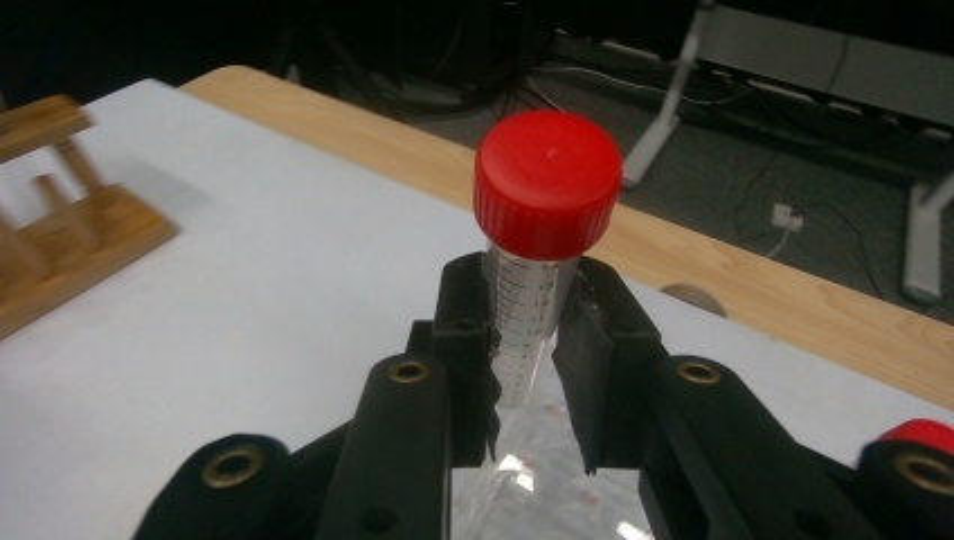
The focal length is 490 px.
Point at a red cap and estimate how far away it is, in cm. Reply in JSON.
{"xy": [547, 174], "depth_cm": 5.4}
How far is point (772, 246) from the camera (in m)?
1.245
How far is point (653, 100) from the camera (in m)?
1.733
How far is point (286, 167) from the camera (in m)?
0.402
